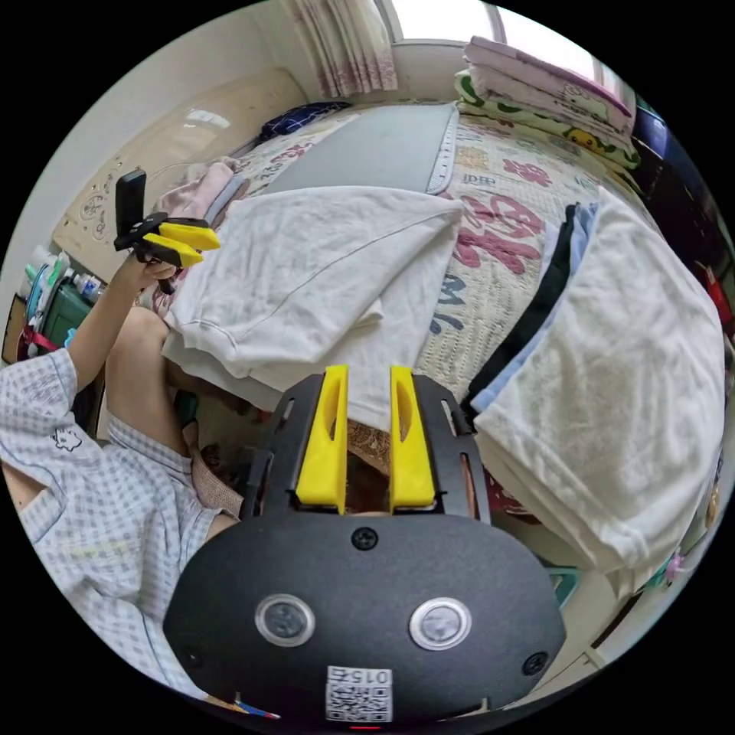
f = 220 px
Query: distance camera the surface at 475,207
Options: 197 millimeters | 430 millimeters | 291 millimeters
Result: 430 millimeters
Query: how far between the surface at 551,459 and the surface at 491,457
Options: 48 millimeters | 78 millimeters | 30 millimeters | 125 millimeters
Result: 78 millimeters
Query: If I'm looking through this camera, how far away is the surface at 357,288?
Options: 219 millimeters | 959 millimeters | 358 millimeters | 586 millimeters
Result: 358 millimeters
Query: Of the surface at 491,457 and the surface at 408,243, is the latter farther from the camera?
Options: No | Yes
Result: Yes
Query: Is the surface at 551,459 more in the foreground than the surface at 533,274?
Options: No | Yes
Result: Yes
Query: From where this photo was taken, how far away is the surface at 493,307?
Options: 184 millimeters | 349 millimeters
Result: 349 millimeters
